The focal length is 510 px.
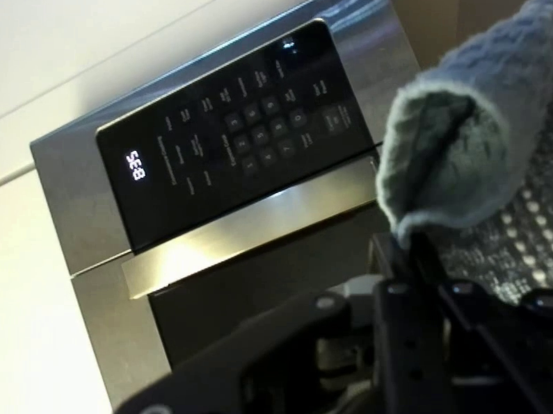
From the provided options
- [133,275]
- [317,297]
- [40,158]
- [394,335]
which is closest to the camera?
[394,335]

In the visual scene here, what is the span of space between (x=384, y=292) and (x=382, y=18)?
0.366m

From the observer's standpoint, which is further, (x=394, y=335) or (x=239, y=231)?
(x=239, y=231)

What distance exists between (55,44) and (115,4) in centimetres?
8.5

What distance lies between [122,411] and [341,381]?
55 mm

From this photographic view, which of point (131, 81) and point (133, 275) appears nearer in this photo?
point (133, 275)

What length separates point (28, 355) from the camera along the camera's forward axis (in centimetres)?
59.7

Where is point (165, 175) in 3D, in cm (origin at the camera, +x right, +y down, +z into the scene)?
(-10.4, -3.0, 49.1)

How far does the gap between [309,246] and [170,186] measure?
0.147 m

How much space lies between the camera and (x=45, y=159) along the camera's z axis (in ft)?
1.745

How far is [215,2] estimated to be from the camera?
54.8 centimetres

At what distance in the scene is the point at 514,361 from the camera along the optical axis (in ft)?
0.292

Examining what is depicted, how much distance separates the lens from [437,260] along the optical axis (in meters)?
0.146

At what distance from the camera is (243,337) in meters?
0.107

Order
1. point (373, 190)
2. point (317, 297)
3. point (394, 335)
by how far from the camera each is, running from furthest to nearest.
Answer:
1. point (373, 190)
2. point (317, 297)
3. point (394, 335)

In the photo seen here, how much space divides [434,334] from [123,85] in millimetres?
541

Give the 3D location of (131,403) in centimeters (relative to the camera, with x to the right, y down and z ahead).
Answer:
(-2.5, 3.4, 9.0)

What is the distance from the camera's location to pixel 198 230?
0.430 metres

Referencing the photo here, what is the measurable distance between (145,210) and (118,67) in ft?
0.611

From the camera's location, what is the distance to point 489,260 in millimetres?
156

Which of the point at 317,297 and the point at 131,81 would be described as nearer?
the point at 317,297

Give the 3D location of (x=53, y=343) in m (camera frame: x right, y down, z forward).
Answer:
(-0.249, 0.154, 0.586)

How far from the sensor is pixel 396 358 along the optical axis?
0.299 ft
